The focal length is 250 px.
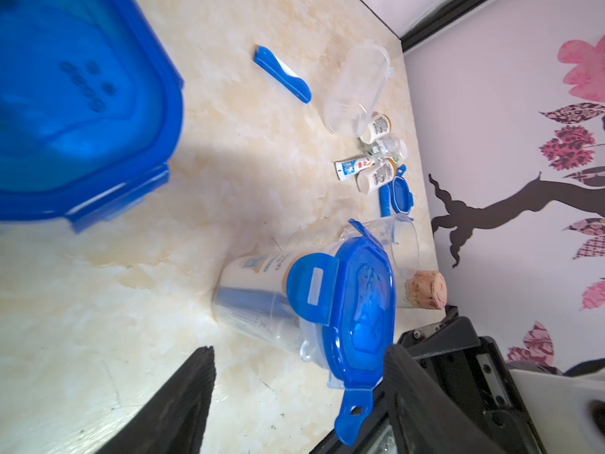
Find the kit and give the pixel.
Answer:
(256, 267)

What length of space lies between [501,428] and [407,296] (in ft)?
0.578

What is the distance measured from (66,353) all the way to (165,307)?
0.209 feet

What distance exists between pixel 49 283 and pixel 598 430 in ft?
1.119

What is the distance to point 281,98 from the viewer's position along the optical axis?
0.341 metres

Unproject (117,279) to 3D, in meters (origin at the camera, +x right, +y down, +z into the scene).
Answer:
(-0.143, 0.037, 0.193)

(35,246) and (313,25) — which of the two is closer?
(35,246)

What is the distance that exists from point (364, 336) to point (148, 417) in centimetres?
12.4

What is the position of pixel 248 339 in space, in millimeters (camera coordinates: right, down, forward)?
(-56, 109, 268)

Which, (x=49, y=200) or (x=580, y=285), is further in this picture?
(x=580, y=285)

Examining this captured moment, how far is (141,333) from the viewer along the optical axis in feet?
0.662

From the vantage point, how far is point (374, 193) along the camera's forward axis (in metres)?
0.493

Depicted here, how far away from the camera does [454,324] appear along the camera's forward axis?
0.694 ft

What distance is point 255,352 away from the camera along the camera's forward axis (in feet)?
0.894

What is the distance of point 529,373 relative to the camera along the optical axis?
19.6 centimetres

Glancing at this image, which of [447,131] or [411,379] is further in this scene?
[447,131]

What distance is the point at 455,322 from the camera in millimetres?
212

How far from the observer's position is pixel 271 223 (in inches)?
12.04
